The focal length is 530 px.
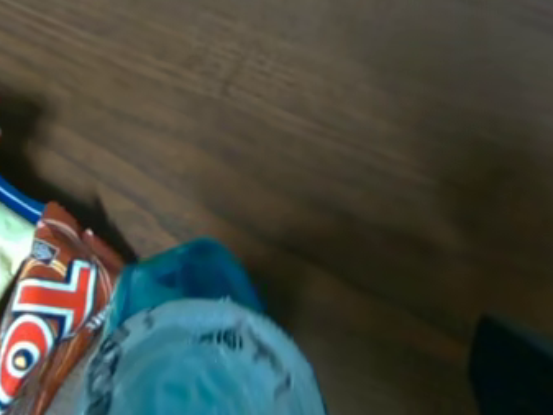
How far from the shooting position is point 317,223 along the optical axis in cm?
25.4

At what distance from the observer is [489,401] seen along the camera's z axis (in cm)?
9.6

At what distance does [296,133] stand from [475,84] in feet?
0.318

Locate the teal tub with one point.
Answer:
(189, 366)

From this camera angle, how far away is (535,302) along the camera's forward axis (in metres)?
0.259

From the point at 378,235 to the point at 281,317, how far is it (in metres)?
0.059

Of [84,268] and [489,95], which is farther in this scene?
[489,95]

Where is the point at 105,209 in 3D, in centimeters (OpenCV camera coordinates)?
(-8.0, 0.1, 24.0)

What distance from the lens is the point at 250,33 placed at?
27.9 centimetres

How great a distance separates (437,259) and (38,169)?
0.190m

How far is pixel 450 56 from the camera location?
11.47 inches

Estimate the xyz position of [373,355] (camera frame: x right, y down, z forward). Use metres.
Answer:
(0.040, 0.063, 0.241)

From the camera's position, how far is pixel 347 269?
0.250m

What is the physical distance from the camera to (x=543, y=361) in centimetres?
8.4

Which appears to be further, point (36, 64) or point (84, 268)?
point (36, 64)

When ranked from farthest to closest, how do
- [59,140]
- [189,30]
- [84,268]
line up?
[189,30]
[59,140]
[84,268]

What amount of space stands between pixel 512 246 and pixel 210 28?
180 mm

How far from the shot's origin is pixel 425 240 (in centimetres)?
26.0
